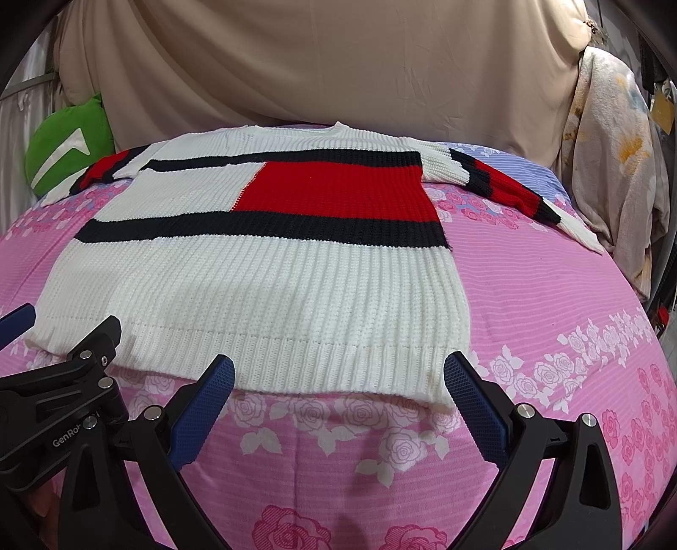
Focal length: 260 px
(1) Quick check: how far is the point at (514, 243) from the beige cloth near (339, 64)? Answer in cm. No need to be exact.
Solution: approximately 48 cm
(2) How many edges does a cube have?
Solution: A cube has twelve edges.
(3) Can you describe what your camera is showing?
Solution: A knitted garment is spread out on a pink floral sheet, with a beige cloth hanging behind it and black gripper jaws in the foreground.
(4) In this image, which is closer: the point at (465, 227) or the point at (287, 296)?
Solution: the point at (287, 296)
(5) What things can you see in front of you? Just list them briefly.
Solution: Sweater, floral bedding, green cushion, hanging cloths, gripper jaws
(6) Range to the beige cloth near (339, 64)? Answer in cm. No need to be exact.
Solution: approximately 40 cm
(7) How far is the point at (339, 169) from me, looking through this camera? Answer in cm. No need to be exact.
Solution: approximately 34 cm
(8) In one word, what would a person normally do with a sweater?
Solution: Wear
